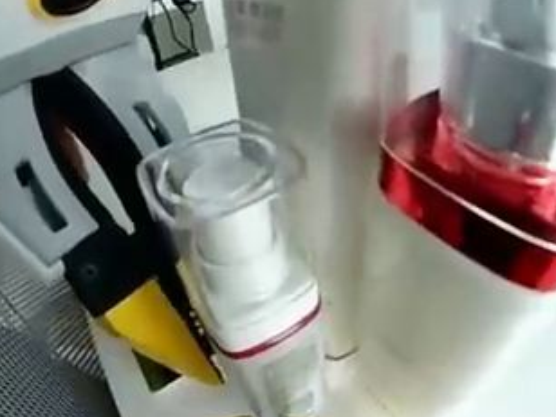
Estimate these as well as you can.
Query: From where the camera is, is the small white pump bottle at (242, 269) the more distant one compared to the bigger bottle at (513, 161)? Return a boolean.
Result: True
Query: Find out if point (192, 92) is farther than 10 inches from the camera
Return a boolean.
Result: True
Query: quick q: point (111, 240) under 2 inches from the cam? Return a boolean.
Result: False
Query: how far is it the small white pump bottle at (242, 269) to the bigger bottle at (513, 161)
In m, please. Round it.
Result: Around 0.05 metres
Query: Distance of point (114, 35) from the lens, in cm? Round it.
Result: Around 12 centimetres
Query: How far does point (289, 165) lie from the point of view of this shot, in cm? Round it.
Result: Around 7 centimetres
